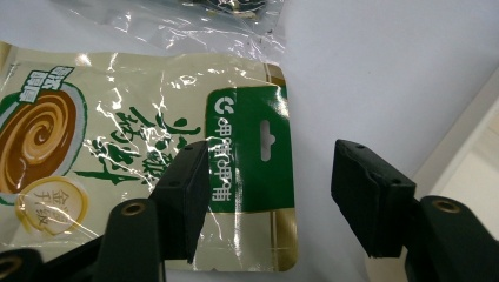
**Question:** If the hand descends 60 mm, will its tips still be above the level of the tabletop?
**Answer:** No.

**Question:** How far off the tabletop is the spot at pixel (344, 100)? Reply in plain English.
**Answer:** Measured up from the tabletop, the spot at pixel (344, 100) is at 0 mm.

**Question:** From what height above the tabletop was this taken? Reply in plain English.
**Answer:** The lens's height over the tabletop is 142 mm.

